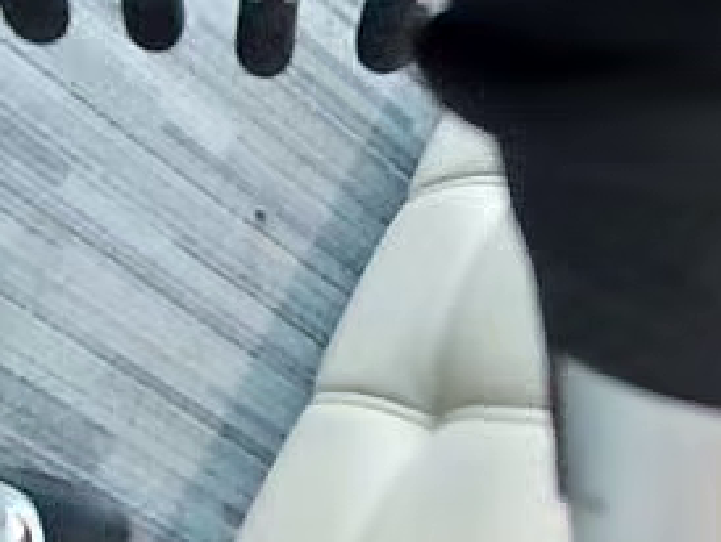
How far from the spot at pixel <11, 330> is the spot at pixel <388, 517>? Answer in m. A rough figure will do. About 0.31 meters
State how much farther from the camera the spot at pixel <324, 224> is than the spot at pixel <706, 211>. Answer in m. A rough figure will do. About 0.62 meters
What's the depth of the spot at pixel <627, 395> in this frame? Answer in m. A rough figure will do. About 0.07 meters
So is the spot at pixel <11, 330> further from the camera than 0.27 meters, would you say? Yes
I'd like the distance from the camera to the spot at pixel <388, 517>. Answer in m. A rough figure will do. About 0.37 meters
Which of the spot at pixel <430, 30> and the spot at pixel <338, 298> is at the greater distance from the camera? The spot at pixel <338, 298>
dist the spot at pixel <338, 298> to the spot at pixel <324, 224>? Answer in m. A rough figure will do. About 0.06 meters
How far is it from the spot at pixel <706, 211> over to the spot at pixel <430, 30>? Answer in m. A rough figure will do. About 0.03 meters
